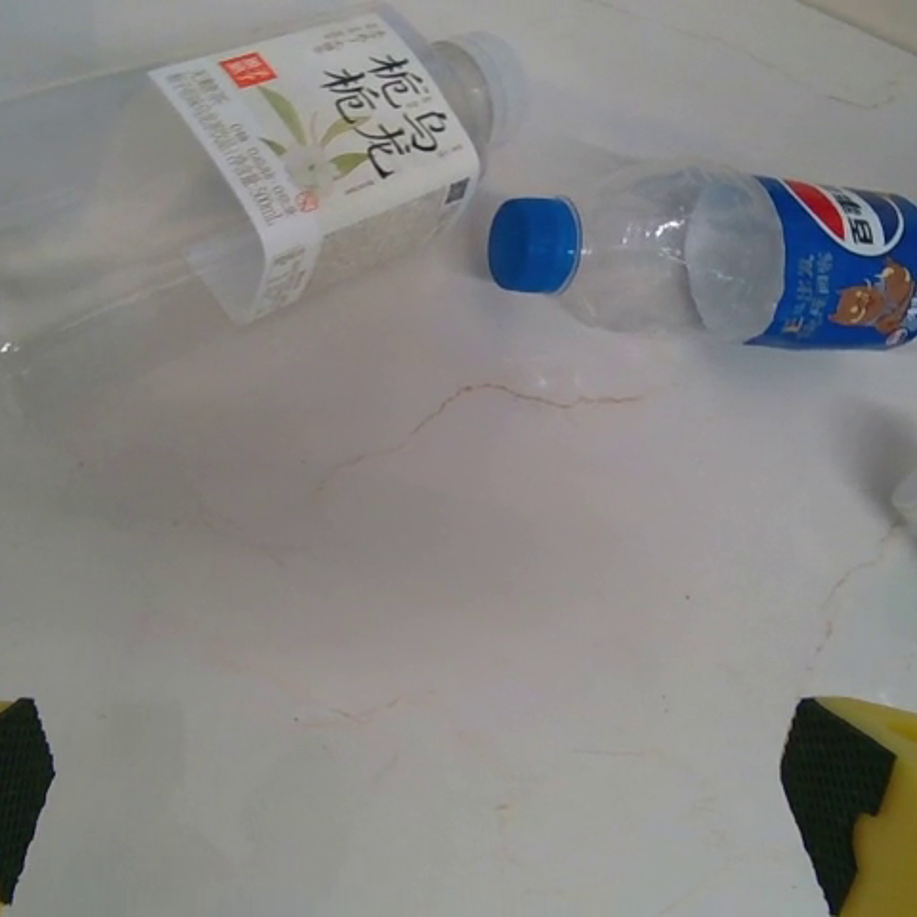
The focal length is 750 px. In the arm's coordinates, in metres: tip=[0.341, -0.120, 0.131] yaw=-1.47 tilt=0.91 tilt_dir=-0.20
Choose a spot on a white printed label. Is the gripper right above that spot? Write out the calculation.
White printed label: pixel (302, 163)
Spot straight below the gripper: (254, 759)
Offset right in the picture ~ -0.006 m, ignoring height (the point only appears right of the landing spot because of the viewpoint)
Offset up in the picture ~ 0.146 m
Picture right, in the arm's axes = (cos(yaw), sin(yaw)) = (cos(-1.47), sin(-1.47)) = (0.101, -0.995)
Picture up, in the arm's axes = (-sin(yaw), cos(yaw)) = (0.995, 0.101)
Move = offset right * picture right + offset up * picture up = -0.006 * (0.101, -0.995) + 0.146 * (0.995, 0.101) = (0.145, 0.021) m
New position = tip + move = (0.341, -0.120) + (0.145, 0.021) = (0.486, -0.099) m
Length of the move = sqrt(0.145**2 + 0.021**2) = 0.147 m
Lined up (within 0.02 m)? 0.147 >= 0.02, so no
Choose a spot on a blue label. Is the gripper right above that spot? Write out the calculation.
Blue label: pixel (812, 287)
Spot straight below the gripper: (254, 759)
Offset right in the picture ~ 0.174 m
Offset up in the picture ~ 0.149 m
Picture right, in the arm's axes = (cos(yaw), sin(yaw)) = (cos(-1.47), sin(-1.47)) = (0.101, -0.995)
Picture up, in the arm's axes = (-sin(yaw), cos(yaw)) = (0.995, 0.101)
Move = offset right * picture right + offset up * picture up = 0.174 * (0.101, -0.995) + 0.149 * (0.995, 0.101) = (0.166, -0.158) m
New position = tip + move = (0.341, -0.120) + (0.166, -0.158) = (0.507, -0.278) m
Length of the move = sqrt(0.166**2 + (-0.158)**2) = 0.229 m
Lined up (within 0.02 m)? 0.229 >= 0.02, so no
